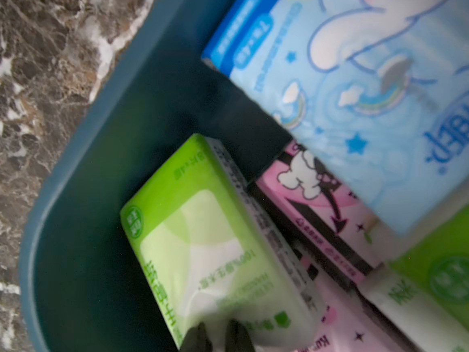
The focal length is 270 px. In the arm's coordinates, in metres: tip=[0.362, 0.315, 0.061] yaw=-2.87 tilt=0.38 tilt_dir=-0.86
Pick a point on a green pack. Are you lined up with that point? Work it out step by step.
Green pack: at (205, 251)
Where the gripper would land: (214, 335)
Offset right in the image ~ -0.003 m
Offset up in the image ~ 0.028 m
Image right, in the arm's axes = (cos(yaw), sin(yaw)) = (cos(-2.87), sin(-2.87)) = (-0.963, -0.268)
Image up, in the arm's axes = (-sin(yaw), cos(yaw)) = (0.268, -0.963)
Move = offset right * image right + offset up * image up = -0.003 * (-0.963, -0.268) + 0.028 * (0.268, -0.963) = (0.010, -0.026) m
Target = tip + move = (0.362, 0.315) + (0.010, -0.026) = (0.372, 0.289) m
Distance to move = sqrt(0.010**2 + (-0.026)**2) = 0.028 m
Lined up (within 0.02 m)? 0.028 >= 0.02, so no
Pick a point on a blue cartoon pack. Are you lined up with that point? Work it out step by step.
Blue cartoon pack: at (395, 70)
Where the gripper would land: (214, 335)
Offset right in the image ~ 0.045 m
Offset up in the image ~ 0.078 m
Image right, in the arm's axes = (cos(yaw), sin(yaw)) = (cos(-2.87), sin(-2.87)) = (-0.963, -0.268)
Image up, in the arm's axes = (-sin(yaw), cos(yaw)) = (0.268, -0.963)
Move = offset right * image right + offset up * image up = 0.045 * (-0.963, -0.268) + 0.078 * (0.268, -0.963) = (-0.022, -0.087) m
Target = tip + move = (0.362, 0.315) + (-0.022, -0.087) = (0.340, 0.228) m
Distance to move = sqrt((-0.022)**2 + (-0.087)**2) = 0.090 m
Lined up (within 0.02 m)? 0.090 >= 0.02, so no
